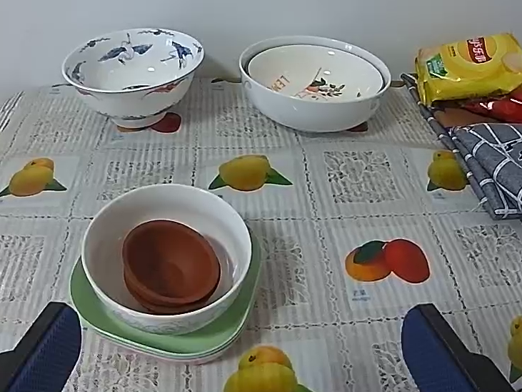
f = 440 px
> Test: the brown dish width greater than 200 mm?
No
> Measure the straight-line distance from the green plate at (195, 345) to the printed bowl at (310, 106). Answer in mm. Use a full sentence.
As the crow flies, the green plate at (195, 345) to the printed bowl at (310, 106) is 293 mm.
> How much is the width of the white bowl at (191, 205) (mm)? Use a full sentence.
From the image, the width of the white bowl at (191, 205) is estimated at 120 mm.
